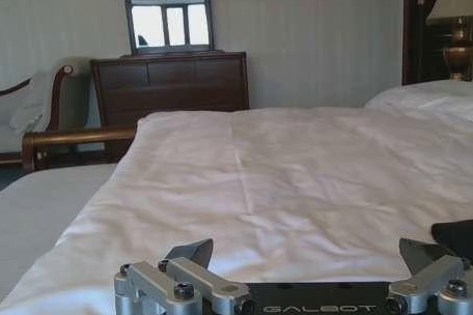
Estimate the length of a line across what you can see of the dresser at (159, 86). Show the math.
Real size ≈ 113.3 cm
Edge pixels: (96, 94), (246, 76)
Size in pixels = sqrt((246 - 96)^2 + (94 - 76)^2) = 151 px
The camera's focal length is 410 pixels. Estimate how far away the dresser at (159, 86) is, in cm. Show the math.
Depth = focal length * real size / size in pixels = 410 * 113.3 / 151 = 307.6 cm
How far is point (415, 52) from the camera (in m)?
3.869
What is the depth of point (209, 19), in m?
3.495
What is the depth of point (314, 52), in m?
3.803
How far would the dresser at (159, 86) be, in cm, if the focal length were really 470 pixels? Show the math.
Depth = focal length * real size / size in pixels = 470 * 113.3 / 151 = 352.7 cm
